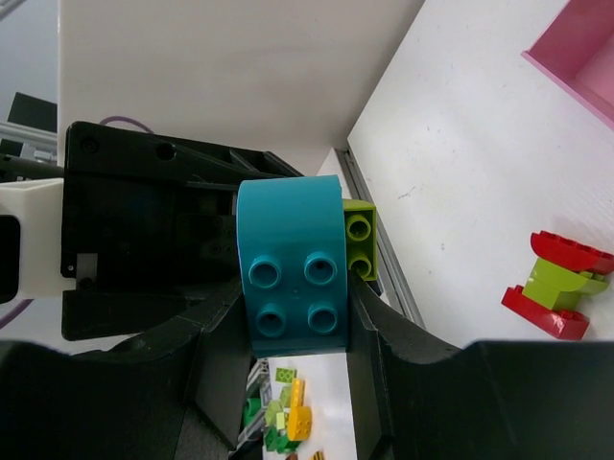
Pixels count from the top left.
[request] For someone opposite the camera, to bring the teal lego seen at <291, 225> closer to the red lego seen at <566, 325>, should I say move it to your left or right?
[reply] left
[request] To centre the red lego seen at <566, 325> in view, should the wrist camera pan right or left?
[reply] right
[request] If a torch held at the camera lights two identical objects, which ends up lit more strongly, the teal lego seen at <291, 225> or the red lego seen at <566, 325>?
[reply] the teal lego
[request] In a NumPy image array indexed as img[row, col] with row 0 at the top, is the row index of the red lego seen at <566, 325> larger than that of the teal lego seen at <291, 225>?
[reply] yes
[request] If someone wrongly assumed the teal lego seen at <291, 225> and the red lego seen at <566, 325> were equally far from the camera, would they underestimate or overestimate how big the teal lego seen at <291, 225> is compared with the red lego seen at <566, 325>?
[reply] overestimate
